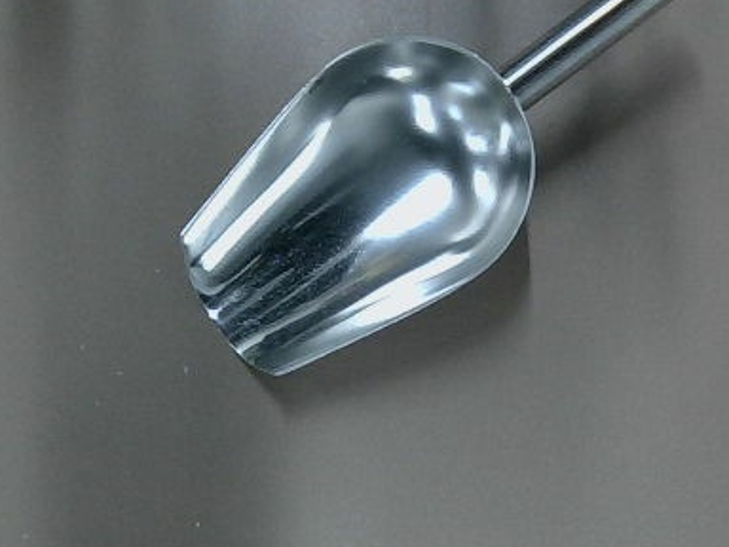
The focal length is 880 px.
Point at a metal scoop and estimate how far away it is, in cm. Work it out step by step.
Pixel: (382, 192)
Edge pixels: (382, 42), (531, 191)
Apparent span = √((531 - 382)² + (191 - 42)²) = 211 px
Actual span ≈ 7.8 cm
Distance from the camera = focal length × actual span / apparent span = 880 × 7.8 / 211 = 32.5 cm
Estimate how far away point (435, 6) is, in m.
0.367
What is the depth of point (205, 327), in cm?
35.9
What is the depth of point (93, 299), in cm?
36.1
